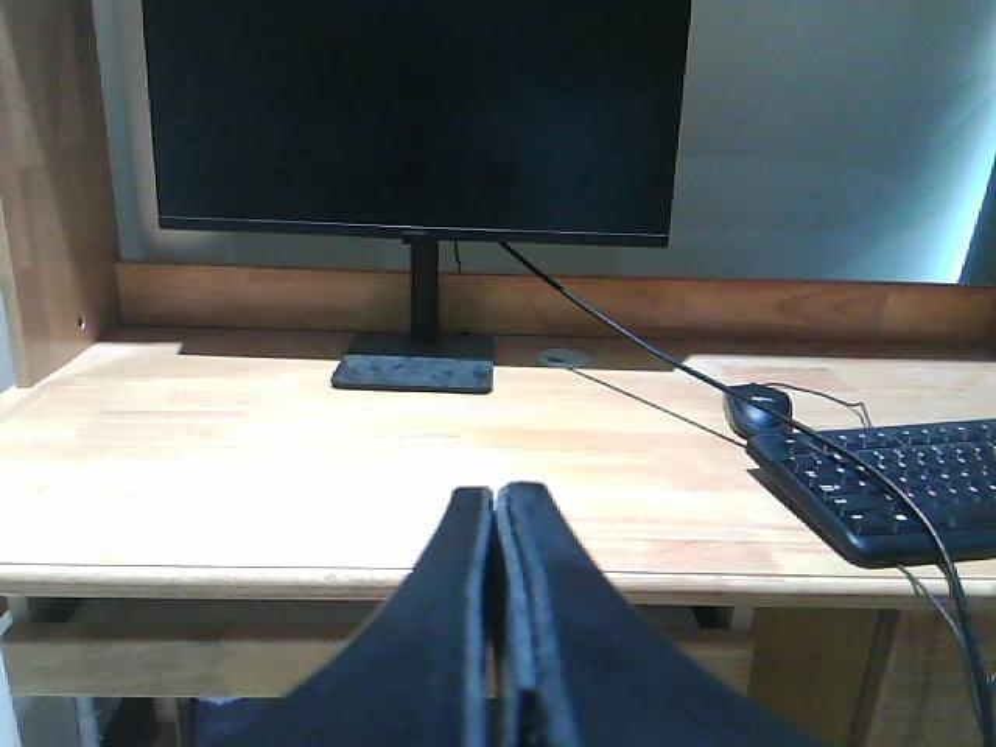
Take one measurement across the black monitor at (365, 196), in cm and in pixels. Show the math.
Real size ≈ 52.9 cm
Edge pixels: (156, 196), (673, 196)
Size in pixels = 673 − 156 = 517 px
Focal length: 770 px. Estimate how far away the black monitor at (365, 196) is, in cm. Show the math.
Depth = focal length × real size / size in pixels = 770 × 52.9 / 517 = 78.8 cm
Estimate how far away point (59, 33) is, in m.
0.799
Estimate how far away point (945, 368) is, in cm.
95.4
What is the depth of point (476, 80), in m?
0.763
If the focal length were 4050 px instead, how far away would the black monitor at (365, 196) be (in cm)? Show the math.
Depth = focal length × real size / size in pixels = 4050 × 52.9 / 517 = 414.4 cm
